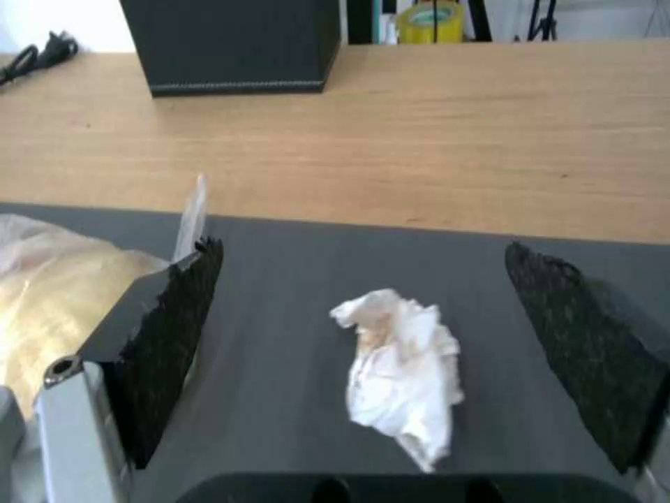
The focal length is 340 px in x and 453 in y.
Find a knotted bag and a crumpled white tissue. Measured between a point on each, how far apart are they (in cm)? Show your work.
Knotted bag: at (56, 301), depth ≈ 13.5 cm
Crumpled white tissue: at (405, 371), depth ≈ 13.1 cm
Offset across the image ≈ 14.0 cm
Depth offset = 13.5 − 13.1 = 0.4 cm
Straight-line distance = √(offset across the image² + depth offset²) = √(14.0² + 0.4²) = 14.0 cm
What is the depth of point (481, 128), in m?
0.29
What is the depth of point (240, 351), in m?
0.18
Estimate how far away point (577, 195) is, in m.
0.23
